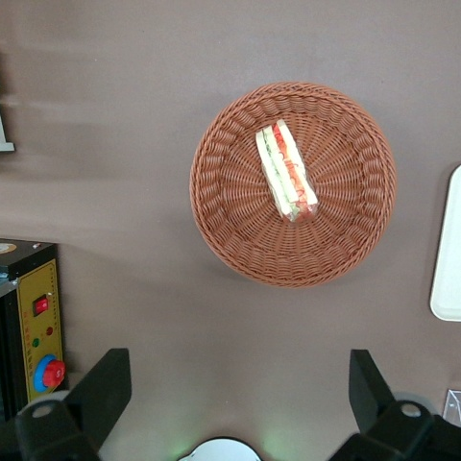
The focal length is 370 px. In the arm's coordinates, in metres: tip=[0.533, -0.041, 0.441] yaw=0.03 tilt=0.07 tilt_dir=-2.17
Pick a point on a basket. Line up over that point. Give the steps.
Basket: pixel (220, 206)
Where the gripper would land: (272, 208)
Error right in the picture: about -0.080 m
Error up in the picture: about 0.003 m
Picture right, in the arm's axes = (cos(yaw), sin(yaw)) = (cos(0.03), sin(0.03)) = (1.000, 0.030)
Picture up, in the arm's axes = (-sin(yaw), cos(yaw)) = (-0.030, 1.000)
Move = error right * picture right + error up * picture up = -0.080 * (1.000, 0.030) + 0.003 * (-0.030, 1.000) = (-0.080, 0.001) m
Target = tip + move = (0.533, -0.041) + (-0.080, 0.001) = (0.453, -0.040) m
Distance to move = sqrt((-0.080)^2 + 0.001^2) = 0.080 m
Lined up already (within 0.02 m)? 0.080 >= 0.02, so no
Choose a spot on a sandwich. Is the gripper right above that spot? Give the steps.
Sandwich: pixel (286, 172)
Where the gripper would land: (272, 208)
Error right in the picture: about 0.022 m
Error up in the picture: about 0.060 m
Picture right, in the arm's axes = (cos(yaw), sin(yaw)) = (cos(0.03), sin(0.03)) = (1.000, 0.030)
Picture up, in the arm's axes = (-sin(yaw), cos(yaw)) = (-0.030, 1.000)
Move = error right * picture right + error up * picture up = 0.022 * (1.000, 0.030) + 0.060 * (-0.030, 1.000) = (0.020, 0.061) m
Target = tip + move = (0.533, -0.041) + (0.020, 0.061) = (0.553, 0.020) m
Distance to move = sqrt(0.020^2 + 0.061^2) = 0.064 m
Lined up (within 0.02 m)? 0.064 >= 0.02, so no
